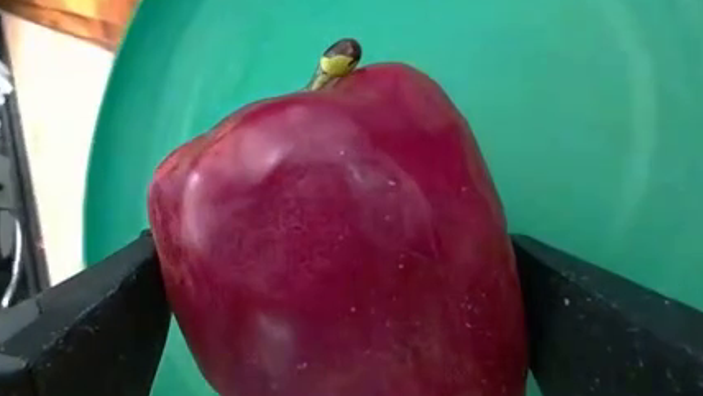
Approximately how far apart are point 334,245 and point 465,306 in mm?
23

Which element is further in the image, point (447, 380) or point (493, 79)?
point (493, 79)

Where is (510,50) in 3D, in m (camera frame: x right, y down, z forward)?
(0.044, -0.042, 0.154)

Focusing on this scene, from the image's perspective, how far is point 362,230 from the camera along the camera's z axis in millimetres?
79

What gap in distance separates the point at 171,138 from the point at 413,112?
0.538ft

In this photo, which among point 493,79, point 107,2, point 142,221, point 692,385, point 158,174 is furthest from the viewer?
point 107,2

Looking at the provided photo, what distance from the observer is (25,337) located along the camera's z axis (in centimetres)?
6.3

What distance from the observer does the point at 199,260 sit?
83mm

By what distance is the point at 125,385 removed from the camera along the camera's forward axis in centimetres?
8.8

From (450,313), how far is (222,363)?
0.038 meters

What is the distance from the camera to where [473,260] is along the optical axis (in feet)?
0.283

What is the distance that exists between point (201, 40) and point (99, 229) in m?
0.091

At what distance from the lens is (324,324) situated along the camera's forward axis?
8.3 cm

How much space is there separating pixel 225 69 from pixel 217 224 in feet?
0.511

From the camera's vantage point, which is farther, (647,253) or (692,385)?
(647,253)

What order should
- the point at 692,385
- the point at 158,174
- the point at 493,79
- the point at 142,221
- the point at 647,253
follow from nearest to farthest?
the point at 692,385
the point at 158,174
the point at 647,253
the point at 493,79
the point at 142,221

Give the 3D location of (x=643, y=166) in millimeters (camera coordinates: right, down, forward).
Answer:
(64, -7, 126)

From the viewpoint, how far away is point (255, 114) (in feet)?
0.274

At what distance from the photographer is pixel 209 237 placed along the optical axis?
8.2cm

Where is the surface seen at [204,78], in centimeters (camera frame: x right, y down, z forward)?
(-6.4, -5.2, 22.5)

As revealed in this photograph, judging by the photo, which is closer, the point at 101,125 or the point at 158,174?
the point at 158,174

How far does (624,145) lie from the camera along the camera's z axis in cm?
13.0

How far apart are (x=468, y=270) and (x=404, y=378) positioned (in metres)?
0.019
